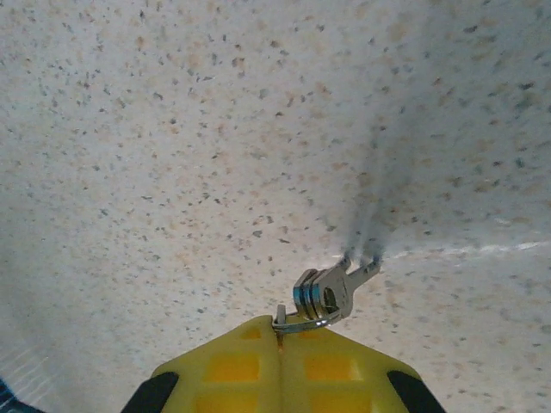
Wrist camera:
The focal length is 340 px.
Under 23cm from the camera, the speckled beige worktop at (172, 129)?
yes
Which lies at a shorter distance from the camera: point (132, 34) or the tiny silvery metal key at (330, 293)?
the tiny silvery metal key at (330, 293)
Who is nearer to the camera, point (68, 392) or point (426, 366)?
point (426, 366)
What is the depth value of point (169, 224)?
15.9cm
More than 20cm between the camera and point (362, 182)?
no
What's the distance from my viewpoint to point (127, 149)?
14.9cm
